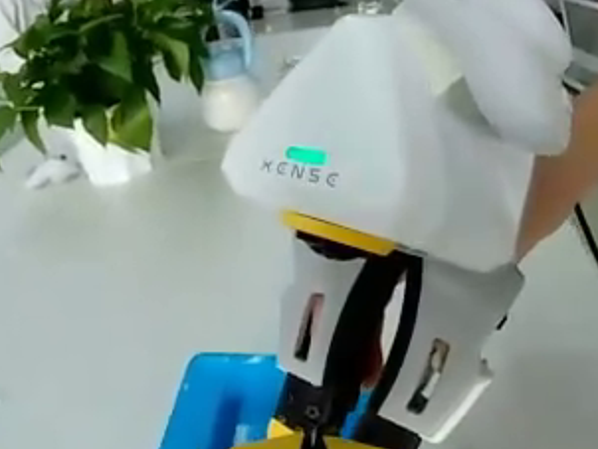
Prompt: From this vantage point, how far off is the potted plant located at x=90, y=78?
[A] 0.769 metres
[B] 0.476 metres
Response: B

Prompt: How much greater is the camera distance to the point at x=448, y=418 than to the point at x=509, y=143?
[A] 0.043 metres
[B] 0.029 metres
[C] 0.064 metres
Response: A

Prompt: Farther one, the point at x=270, y=111 or the point at x=581, y=359?
[A] the point at x=270, y=111
[B] the point at x=581, y=359
Response: B

Prompt: How far does the point at x=448, y=418 sit from the potted plant located at x=90, y=78?
[A] 1.108 metres
[B] 0.545 metres
[C] 2.254 metres
[D] 0.268 metres
Response: B

